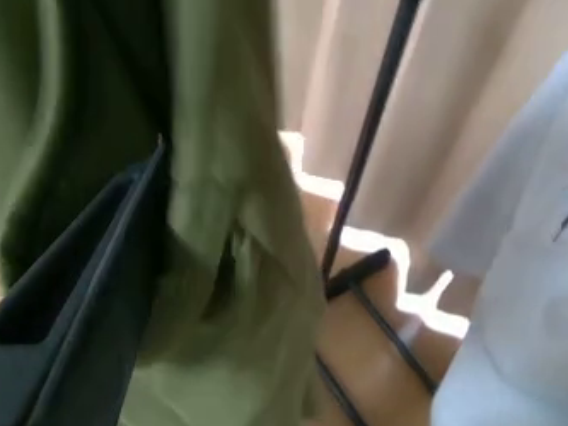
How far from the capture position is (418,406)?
1.05m

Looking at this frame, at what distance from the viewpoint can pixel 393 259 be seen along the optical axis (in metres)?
1.20

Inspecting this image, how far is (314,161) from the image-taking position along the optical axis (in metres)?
1.13

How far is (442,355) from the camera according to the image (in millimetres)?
1102

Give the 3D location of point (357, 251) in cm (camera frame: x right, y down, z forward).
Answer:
(16.3, 8.5, 120.9)

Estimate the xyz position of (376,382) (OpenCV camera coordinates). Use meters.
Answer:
(0.181, 0.330, 1.075)

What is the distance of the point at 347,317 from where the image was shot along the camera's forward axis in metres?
1.14

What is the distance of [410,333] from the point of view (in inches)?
44.26

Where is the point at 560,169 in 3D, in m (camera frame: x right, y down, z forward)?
(0.257, -0.040, 0.491)

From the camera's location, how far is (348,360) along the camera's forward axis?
1097 mm

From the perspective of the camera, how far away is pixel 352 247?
121.7 centimetres

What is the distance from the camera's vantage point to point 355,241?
47.74 inches
